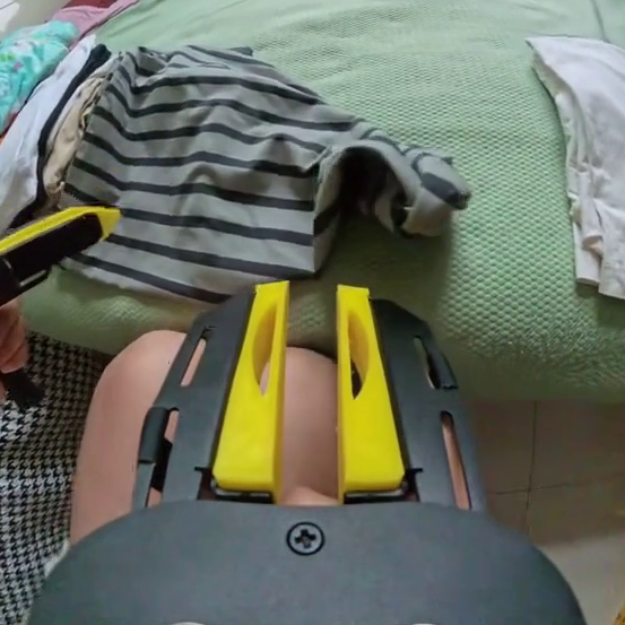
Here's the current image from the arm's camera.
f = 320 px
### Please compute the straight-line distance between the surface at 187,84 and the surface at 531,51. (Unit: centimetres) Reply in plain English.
Going straight from the surface at 187,84 to the surface at 531,51 covers 49.9 centimetres.

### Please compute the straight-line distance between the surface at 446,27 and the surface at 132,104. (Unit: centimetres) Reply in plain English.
Going straight from the surface at 446,27 to the surface at 132,104 covers 47.9 centimetres.

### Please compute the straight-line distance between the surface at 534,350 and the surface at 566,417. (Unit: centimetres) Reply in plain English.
Going straight from the surface at 534,350 to the surface at 566,417 covers 63.0 centimetres.

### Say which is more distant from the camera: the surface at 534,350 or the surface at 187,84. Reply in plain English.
Between the surface at 534,350 and the surface at 187,84, the greater distance from the camera belongs to the surface at 187,84.

